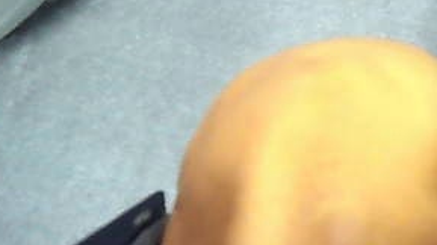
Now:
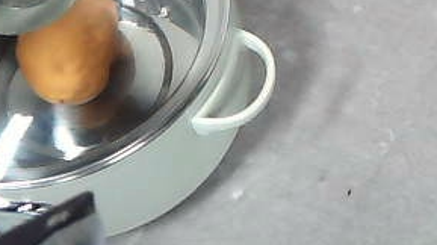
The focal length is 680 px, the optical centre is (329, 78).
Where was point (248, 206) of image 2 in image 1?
out of view
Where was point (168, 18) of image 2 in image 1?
out of view
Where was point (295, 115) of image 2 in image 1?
out of view
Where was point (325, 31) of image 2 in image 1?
out of view
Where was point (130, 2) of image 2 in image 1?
out of view
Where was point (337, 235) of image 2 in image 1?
out of view
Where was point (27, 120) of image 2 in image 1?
out of view
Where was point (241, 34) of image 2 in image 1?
out of view
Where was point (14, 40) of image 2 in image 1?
out of view
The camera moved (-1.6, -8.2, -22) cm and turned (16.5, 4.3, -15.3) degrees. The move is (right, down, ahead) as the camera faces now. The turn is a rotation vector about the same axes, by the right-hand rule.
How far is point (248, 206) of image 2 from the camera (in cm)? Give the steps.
Same point in image 1: out of view, so can't triangulate
Depth ≈ 51.7 cm
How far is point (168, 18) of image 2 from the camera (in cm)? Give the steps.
Same point in image 1: out of view, so can't triangulate
Depth ≈ 52.5 cm
